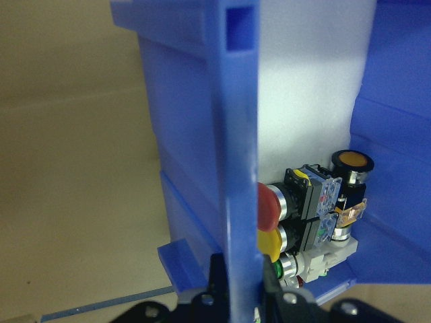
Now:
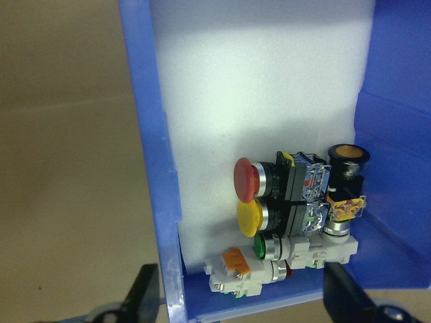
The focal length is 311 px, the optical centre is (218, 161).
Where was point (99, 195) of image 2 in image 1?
[83, 192]
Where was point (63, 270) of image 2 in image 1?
[51, 265]
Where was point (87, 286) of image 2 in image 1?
[75, 281]
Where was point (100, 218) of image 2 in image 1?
[85, 214]
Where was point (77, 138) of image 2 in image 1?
[60, 136]
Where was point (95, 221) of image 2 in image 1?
[81, 217]
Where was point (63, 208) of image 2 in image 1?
[49, 205]
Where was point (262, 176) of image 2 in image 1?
moved
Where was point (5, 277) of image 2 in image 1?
out of view
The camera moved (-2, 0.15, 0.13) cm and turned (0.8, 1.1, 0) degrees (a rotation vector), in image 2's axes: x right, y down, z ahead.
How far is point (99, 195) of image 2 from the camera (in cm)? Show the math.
In image 1: (83, 192)
Lens distortion: small
Without the rotation = (83, 192) rotated by (-0.8, -1.1, 0) degrees = (76, 197)
Disparity in x = 76 - 99 = -23 px
Pixels from centre = 76 - 218 = -142 px
Depth = (focal length * move right - pixels from centre * move ahead) / disparity = (311 * (-2) - (-142) * 0.13) / (-23) = (-622 - (-18.46)) / (-23) = -603.54 / (-23) = 26.2 cm
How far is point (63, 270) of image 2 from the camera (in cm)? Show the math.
In image 1: (51, 265)
Lens distortion: small
Without the rotation = (51, 265) rotated by (-0.8, -1.1, 0) degrees = (42, 271)
Disparity in x = 42 - 63 = -21 px
Pixels from centre = 42 - 218 = -176 px
Depth = (focal length * move right - pixels from centre * move ahead) / disparity = (311 * (-2) - (-176) * 0.13) / (-21) = (-622 - (-22.88)) / (-21) = -599.12 / (-21) = 28.5 cm
